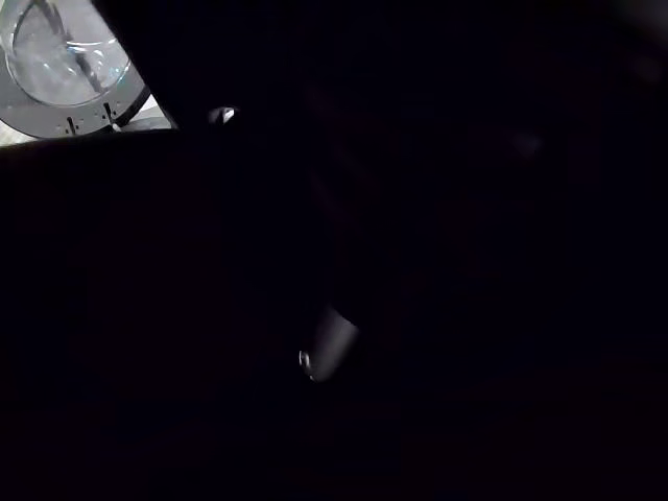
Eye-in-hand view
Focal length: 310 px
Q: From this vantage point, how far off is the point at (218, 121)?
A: 81 millimetres
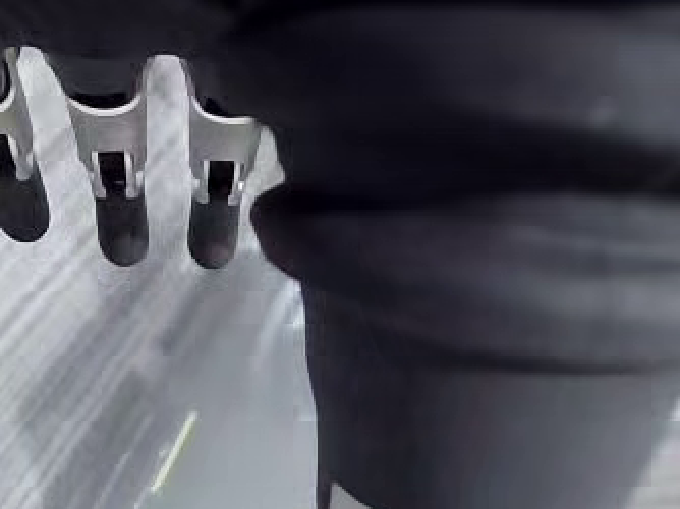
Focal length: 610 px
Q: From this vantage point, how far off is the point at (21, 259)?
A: 625 millimetres
